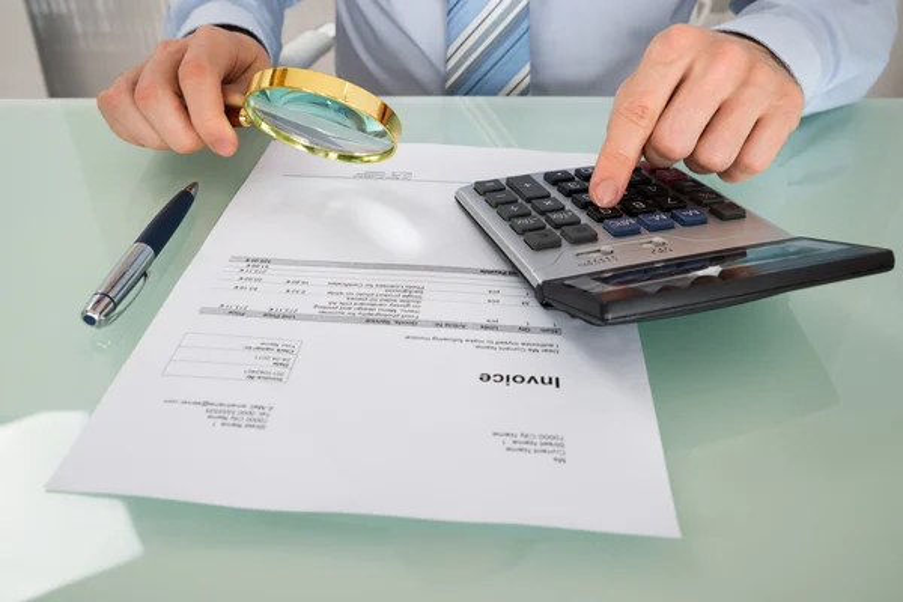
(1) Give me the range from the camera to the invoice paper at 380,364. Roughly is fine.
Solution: 15in
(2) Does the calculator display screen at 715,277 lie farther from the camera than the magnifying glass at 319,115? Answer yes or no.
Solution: no
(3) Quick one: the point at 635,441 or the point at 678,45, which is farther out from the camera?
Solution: the point at 678,45
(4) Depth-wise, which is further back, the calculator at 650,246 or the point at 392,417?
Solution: the calculator at 650,246
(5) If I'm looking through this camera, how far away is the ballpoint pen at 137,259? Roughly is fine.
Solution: 18in
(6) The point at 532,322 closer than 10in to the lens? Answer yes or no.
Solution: no
